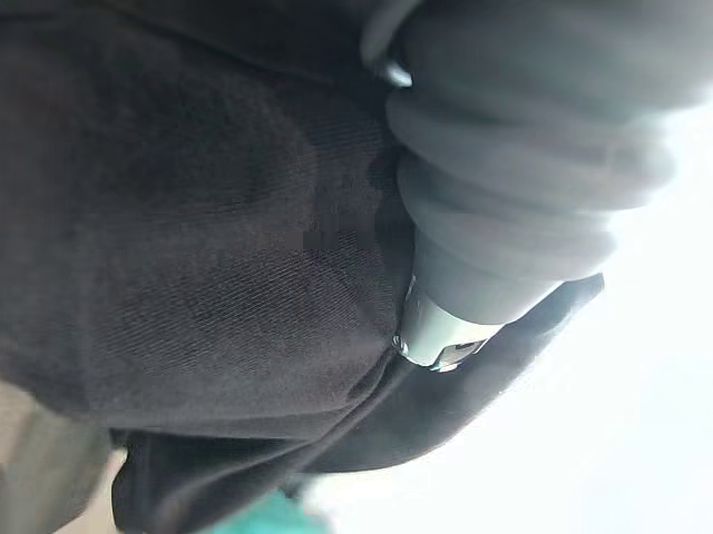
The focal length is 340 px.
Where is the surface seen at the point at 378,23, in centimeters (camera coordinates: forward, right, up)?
(6.7, 0.2, 5.0)

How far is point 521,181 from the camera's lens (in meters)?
0.07

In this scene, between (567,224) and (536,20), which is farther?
(567,224)

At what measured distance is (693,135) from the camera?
61mm

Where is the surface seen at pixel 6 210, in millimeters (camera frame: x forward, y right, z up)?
(62, -67, 12)

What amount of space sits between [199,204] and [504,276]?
0.07m

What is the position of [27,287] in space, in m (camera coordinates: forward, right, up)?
(0.069, -0.070, -0.002)

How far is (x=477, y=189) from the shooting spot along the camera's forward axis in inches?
2.78

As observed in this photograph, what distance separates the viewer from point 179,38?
0.07 m

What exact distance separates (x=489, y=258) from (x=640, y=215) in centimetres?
3.5

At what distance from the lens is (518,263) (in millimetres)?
76

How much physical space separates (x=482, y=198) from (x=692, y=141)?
38mm

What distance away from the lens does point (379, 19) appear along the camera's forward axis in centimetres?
6.6

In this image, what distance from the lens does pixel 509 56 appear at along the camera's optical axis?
5.5 centimetres

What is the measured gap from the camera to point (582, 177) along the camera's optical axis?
0.06 meters

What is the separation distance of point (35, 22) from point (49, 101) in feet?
0.05

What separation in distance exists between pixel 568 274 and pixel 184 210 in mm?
84

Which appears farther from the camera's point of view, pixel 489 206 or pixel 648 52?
pixel 489 206

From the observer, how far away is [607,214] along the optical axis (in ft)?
0.23
